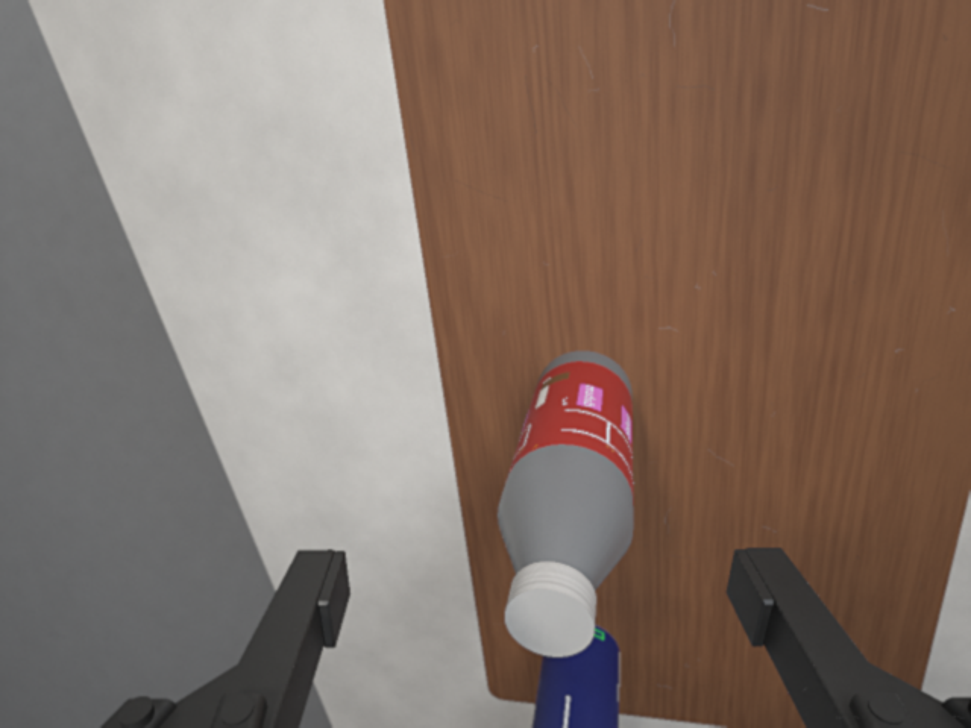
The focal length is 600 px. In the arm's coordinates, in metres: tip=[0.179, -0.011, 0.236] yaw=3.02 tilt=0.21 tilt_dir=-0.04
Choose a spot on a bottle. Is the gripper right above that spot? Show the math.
Bottle: pixel (568, 501)
Going straight down, the gripper lands at: (593, 278)
Error right in the picture ≈ 0.000 m
Error up in the picture ≈ -0.048 m
Picture right, in the arm's axes = (cos(yaw), sin(yaw)) = (cos(3.02), sin(3.02)) = (-0.993, 0.121)
Picture up, in the arm's axes = (-sin(yaw), cos(yaw)) = (-0.121, -0.993)
Move = error right · picture right + error up · picture up = 0.000 · (-0.993, 0.121) + (-0.048) · (-0.121, -0.993) = (0.006, 0.048) m
New position = tip + move = (0.179, -0.011) + (0.006, 0.048) = (0.185, 0.037) m
Length of the move = √(0.006² + 0.048²) = 0.048 m
Lined up (within 0.02 m)? 0.048 ≥ 0.02, so no
